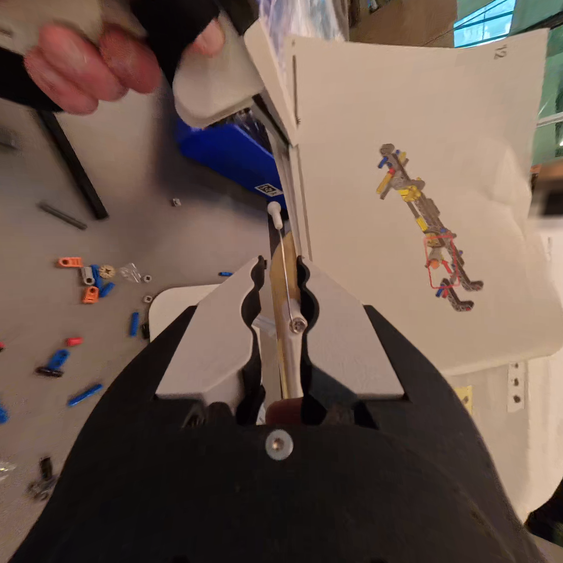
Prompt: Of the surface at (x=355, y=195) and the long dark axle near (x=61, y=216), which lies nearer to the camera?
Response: Should be the surface at (x=355, y=195).

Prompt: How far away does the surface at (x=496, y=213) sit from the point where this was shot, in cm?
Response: The depth is 17.5 centimetres.

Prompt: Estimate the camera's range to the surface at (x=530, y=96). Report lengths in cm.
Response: I'd say 17.1 centimetres.

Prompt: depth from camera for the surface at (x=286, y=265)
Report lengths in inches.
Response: Somewhere near 6.9 inches.

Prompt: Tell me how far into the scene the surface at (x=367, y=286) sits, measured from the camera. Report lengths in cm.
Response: Maybe 16.4 centimetres.

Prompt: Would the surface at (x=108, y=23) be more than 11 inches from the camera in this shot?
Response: no

